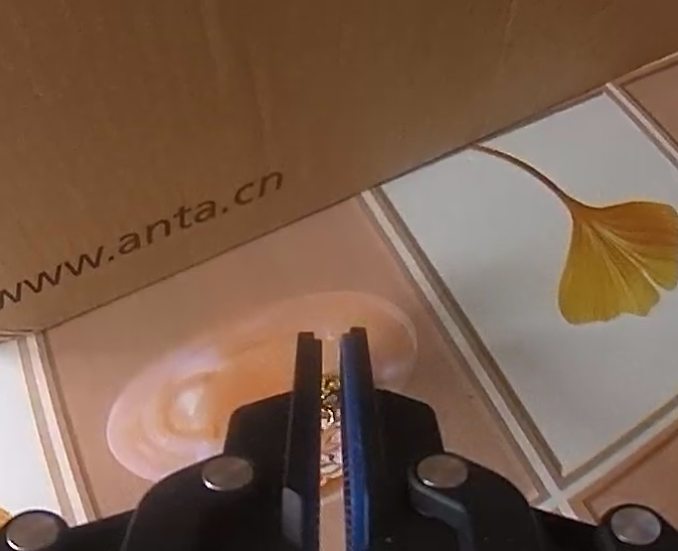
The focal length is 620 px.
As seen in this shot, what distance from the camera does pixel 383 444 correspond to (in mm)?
86

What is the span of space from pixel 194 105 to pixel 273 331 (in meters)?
0.058

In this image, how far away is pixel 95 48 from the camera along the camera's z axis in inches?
3.41

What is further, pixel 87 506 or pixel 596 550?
pixel 87 506

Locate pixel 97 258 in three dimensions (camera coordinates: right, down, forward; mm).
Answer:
(-54, -3, 130)

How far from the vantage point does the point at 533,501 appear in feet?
0.406

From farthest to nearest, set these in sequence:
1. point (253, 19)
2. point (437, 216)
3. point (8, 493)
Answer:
point (437, 216) → point (8, 493) → point (253, 19)

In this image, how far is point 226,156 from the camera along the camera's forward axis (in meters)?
0.124

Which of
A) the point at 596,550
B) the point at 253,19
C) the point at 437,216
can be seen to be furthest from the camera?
the point at 437,216

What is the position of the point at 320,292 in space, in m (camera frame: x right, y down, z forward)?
(-0.004, 0.004, 0.149)

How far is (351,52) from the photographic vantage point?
11.7 cm

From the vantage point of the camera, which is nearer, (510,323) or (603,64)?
(510,323)

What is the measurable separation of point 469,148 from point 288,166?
0.061 metres

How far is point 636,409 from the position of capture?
5.23 inches

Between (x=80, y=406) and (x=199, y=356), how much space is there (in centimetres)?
3.1

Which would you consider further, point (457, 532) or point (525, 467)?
point (525, 467)

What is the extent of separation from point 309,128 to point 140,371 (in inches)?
2.69

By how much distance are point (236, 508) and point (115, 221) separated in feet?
0.238

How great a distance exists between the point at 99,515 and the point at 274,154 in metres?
0.089

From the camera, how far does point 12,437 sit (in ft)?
0.424

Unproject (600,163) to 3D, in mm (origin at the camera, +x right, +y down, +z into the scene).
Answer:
(77, -31, 169)

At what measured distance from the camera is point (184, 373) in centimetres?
13.9

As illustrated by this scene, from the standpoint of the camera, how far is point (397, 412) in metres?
0.095
